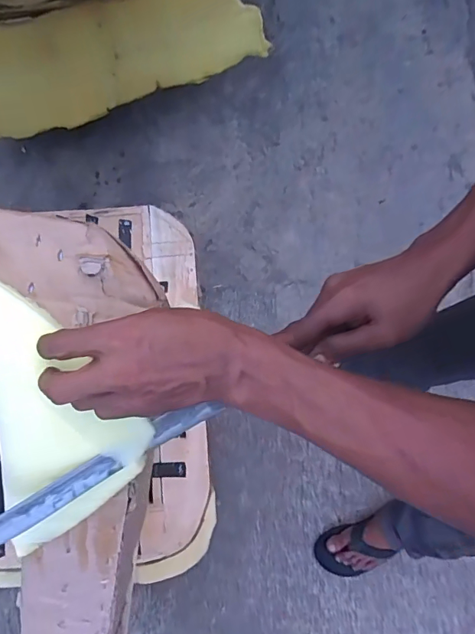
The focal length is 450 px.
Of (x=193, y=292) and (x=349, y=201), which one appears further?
(x=349, y=201)

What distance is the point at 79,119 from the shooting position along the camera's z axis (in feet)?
3.616

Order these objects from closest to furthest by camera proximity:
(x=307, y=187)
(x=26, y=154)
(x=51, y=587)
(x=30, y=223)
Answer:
1. (x=30, y=223)
2. (x=51, y=587)
3. (x=26, y=154)
4. (x=307, y=187)

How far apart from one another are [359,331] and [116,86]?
3.214ft

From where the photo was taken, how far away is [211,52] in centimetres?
113.0

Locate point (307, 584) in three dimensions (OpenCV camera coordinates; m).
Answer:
(0.150, 0.613, 1.029)

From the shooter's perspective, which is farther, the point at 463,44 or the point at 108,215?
the point at 463,44

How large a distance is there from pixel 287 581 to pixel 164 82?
1231 mm

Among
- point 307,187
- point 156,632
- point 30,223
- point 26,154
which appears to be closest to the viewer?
point 30,223

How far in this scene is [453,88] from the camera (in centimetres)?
147.1

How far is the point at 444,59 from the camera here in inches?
58.86

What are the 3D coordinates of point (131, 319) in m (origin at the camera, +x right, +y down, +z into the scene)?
(-0.075, 0.003, 0.298)

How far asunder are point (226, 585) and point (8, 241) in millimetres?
942

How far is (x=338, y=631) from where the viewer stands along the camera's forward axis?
3.331ft

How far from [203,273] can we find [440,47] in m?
1.015

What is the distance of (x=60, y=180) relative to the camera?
1199 mm

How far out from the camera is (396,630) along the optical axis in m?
1.044

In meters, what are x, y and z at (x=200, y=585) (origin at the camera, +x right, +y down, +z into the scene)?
(-0.089, 0.613, 0.987)

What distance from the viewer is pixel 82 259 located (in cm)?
36.9

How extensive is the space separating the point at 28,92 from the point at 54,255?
2.730ft

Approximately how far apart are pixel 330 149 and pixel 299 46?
371 mm

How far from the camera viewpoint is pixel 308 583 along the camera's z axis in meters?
1.031

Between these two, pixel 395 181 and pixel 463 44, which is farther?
pixel 463 44
